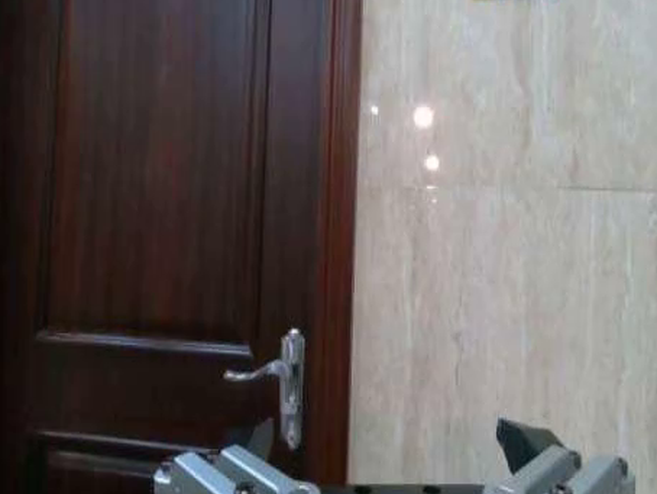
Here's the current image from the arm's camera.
> Camera distance of the surface at [350, 76] (m)?
0.691 meters
> The surface at [203, 60] is how far from the camera (m)?
0.883 meters
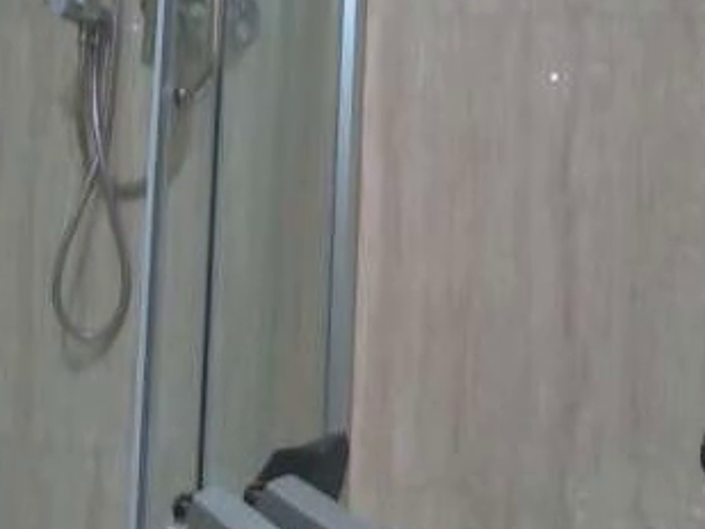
> Camera distance of the surface at [557, 247] (m)?
1.180 meters
> The surface at [395, 21] is how far from the camera (m)?
1.275 meters
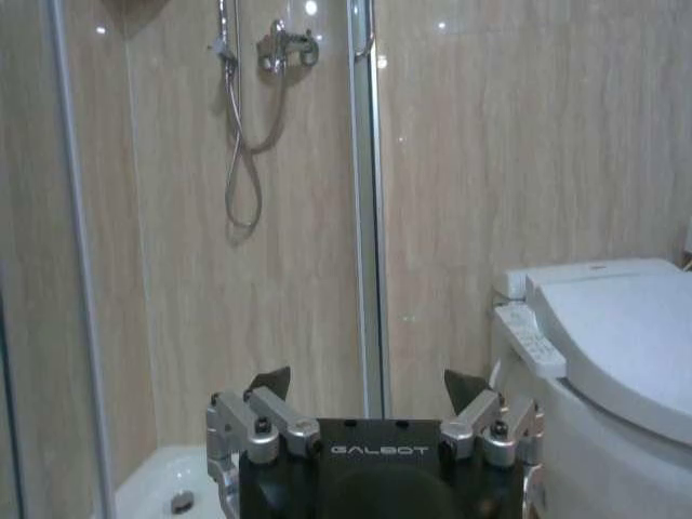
> Camera distance of the surface at [543, 370] (m)?
0.754 meters
> The surface at [345, 378] is how far from the camera (m)?
1.256 meters
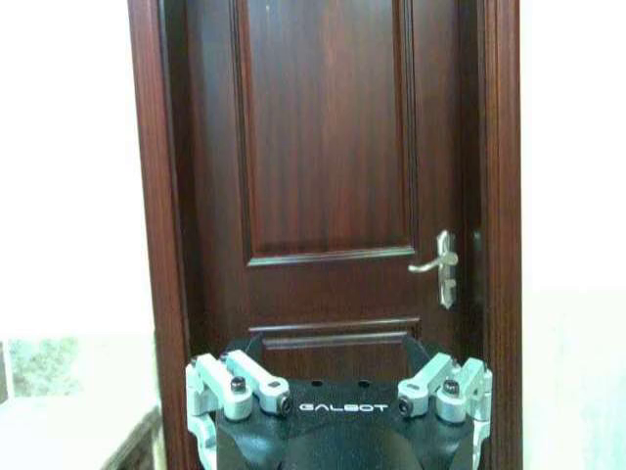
> Camera distance of the surface at [20, 44] (m)?
0.736 meters
> The surface at [171, 320] is how far from the camera (m)?
0.724 meters
